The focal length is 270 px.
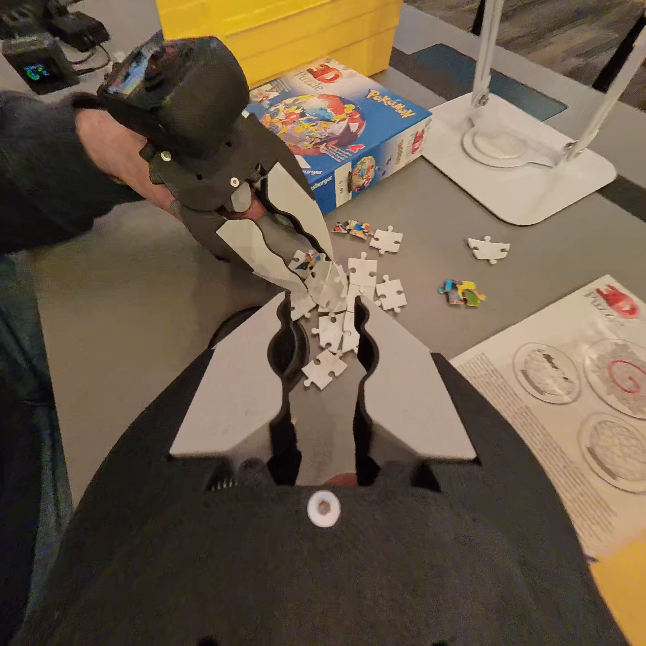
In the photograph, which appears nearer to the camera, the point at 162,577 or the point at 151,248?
the point at 162,577

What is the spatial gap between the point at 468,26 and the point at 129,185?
2932mm

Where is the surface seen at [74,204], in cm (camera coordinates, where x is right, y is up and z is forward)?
(-22.5, 10.7, 24.5)

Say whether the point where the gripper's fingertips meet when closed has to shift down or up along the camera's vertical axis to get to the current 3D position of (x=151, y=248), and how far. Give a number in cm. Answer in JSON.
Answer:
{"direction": "up", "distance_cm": 6.8}

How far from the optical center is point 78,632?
37 mm

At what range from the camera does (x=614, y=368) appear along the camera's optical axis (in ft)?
0.717

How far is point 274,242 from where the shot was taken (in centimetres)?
29.5

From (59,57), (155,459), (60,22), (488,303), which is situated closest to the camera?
(155,459)

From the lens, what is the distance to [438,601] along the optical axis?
4.0 centimetres

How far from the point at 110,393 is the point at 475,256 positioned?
0.360 m

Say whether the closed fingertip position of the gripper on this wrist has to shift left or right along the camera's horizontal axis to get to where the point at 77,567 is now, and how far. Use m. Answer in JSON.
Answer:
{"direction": "left", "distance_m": 0.041}

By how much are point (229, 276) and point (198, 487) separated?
0.246 meters

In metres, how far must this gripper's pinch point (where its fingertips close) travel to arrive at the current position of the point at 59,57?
0.690

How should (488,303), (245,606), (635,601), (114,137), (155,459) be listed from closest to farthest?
1. (245,606)
2. (155,459)
3. (635,601)
4. (114,137)
5. (488,303)

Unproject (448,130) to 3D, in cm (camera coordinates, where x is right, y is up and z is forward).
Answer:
(16.6, 25.5, 35.9)

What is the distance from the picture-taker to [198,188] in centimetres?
18.5

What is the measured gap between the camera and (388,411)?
0.072 metres

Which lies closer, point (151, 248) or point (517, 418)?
point (517, 418)

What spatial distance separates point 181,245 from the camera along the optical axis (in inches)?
11.76

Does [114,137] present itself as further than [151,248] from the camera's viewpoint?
No

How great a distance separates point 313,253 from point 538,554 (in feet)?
0.871

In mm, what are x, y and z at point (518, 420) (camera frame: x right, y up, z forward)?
(149, -75, 207)

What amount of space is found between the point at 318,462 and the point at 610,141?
1.681 feet

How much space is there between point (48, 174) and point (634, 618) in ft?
1.631

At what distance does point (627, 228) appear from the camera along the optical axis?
281 millimetres

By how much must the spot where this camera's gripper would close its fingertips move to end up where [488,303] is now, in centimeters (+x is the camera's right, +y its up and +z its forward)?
(15.3, 0.3, 9.9)

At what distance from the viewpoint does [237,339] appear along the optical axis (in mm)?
98
